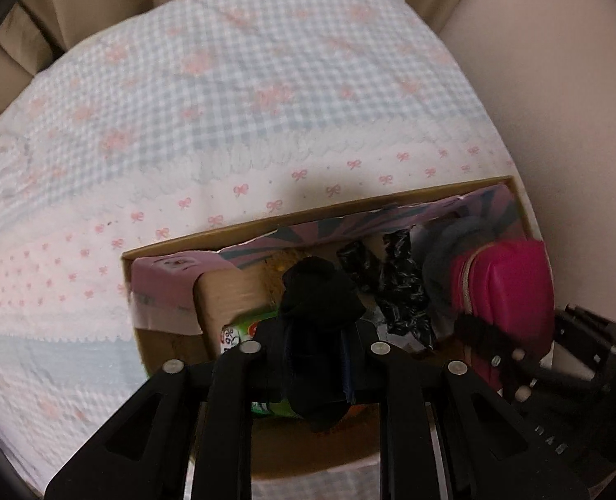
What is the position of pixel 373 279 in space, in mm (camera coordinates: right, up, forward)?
(62, -28, 235)

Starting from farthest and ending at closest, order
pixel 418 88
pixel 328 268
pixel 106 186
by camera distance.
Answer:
pixel 418 88 > pixel 106 186 > pixel 328 268

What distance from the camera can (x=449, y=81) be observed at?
0.949 ft

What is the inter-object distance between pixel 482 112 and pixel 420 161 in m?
0.19

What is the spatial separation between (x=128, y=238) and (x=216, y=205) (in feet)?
0.34

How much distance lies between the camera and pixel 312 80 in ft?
0.85

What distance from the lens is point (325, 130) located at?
25.5cm

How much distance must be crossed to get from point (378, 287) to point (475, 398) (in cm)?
18.3

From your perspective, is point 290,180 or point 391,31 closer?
point 290,180

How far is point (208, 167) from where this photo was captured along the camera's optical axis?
236 mm

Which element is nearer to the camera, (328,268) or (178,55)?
(328,268)

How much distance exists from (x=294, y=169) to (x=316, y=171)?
0.074 feet

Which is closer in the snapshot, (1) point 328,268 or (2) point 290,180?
(1) point 328,268

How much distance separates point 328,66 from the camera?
0.26m

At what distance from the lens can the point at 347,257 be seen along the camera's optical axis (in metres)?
0.24

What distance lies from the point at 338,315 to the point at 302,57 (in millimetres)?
318

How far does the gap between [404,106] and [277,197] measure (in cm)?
20.4

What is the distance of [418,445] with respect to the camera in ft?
0.13

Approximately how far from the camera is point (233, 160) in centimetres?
24.0

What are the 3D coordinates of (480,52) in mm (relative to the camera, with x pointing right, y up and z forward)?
(405, 463, 357)

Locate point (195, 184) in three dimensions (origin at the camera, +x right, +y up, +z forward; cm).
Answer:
(-11.3, 6.5, 23.3)

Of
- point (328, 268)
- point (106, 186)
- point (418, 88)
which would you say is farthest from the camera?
point (418, 88)

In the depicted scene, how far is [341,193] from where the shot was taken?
24.8 cm
